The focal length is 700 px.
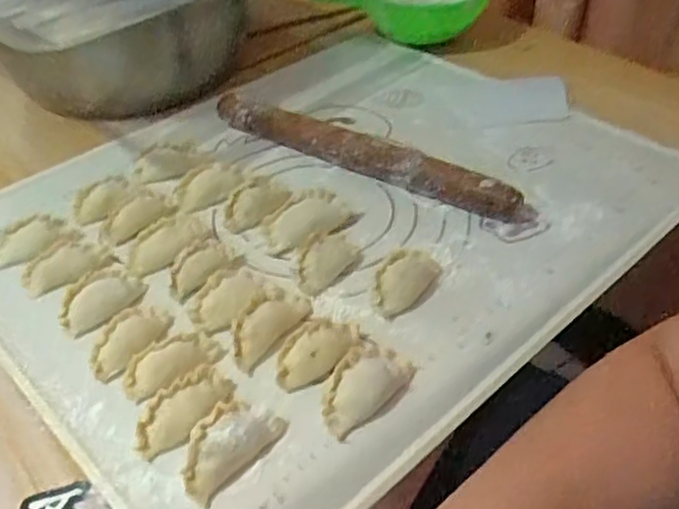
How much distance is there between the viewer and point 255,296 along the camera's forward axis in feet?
1.439

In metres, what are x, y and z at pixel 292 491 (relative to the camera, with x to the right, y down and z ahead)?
(-0.024, 0.120, 0.354)

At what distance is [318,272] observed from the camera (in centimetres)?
45.9

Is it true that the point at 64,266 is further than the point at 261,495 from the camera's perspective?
Yes

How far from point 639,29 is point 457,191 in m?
0.517

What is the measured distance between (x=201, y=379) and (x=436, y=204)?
22.7 centimetres

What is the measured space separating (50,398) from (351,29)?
1.750ft

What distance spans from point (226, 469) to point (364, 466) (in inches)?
2.84

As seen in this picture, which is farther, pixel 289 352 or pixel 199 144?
pixel 199 144

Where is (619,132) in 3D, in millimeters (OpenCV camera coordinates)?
(247, -108, 619)

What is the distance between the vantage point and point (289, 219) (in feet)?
1.645

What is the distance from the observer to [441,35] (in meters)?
0.749

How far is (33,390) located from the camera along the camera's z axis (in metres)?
0.409

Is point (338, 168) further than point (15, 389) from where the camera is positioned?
Yes

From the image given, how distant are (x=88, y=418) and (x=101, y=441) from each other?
0.019 m

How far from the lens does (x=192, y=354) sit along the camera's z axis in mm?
414

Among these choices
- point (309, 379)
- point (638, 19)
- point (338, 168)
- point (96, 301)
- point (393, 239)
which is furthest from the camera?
point (638, 19)

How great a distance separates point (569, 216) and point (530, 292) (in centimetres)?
8.8

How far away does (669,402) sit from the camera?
13.97 inches

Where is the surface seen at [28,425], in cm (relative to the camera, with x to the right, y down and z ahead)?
(-17.5, 9.6, 39.3)

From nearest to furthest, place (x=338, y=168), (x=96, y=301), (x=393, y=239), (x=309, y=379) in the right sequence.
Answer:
(x=309, y=379)
(x=96, y=301)
(x=393, y=239)
(x=338, y=168)

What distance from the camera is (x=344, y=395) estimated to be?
1.266 ft

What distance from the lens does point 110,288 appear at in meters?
0.459
